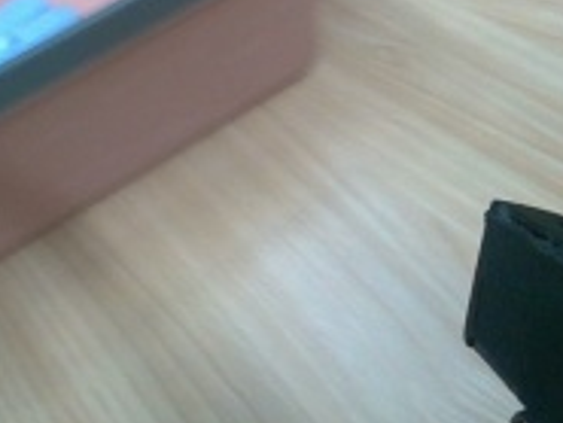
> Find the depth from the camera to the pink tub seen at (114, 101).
237 mm
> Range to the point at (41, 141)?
224 mm
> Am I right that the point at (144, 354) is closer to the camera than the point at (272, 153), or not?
Yes
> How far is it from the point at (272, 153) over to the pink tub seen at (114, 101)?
75 mm
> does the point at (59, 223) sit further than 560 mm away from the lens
No
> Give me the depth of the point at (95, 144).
246 mm
